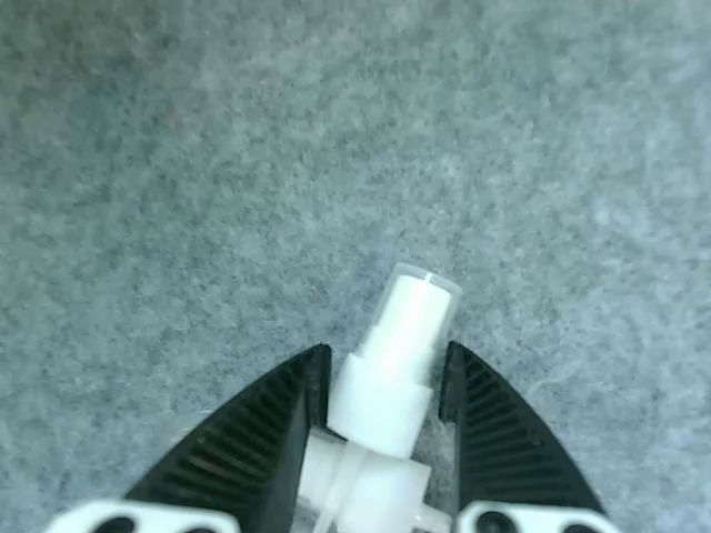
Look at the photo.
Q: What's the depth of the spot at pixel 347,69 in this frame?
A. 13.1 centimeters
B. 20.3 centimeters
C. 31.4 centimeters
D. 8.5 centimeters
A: A
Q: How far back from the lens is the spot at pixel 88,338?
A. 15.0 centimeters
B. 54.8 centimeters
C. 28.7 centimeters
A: A
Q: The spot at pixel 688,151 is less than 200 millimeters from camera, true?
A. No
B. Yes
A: B
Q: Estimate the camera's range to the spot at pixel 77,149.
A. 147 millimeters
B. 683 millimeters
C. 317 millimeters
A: A
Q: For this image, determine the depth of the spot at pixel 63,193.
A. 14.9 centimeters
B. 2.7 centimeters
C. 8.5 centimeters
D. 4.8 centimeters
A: A
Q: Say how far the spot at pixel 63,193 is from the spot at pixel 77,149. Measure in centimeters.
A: 1.4 centimeters
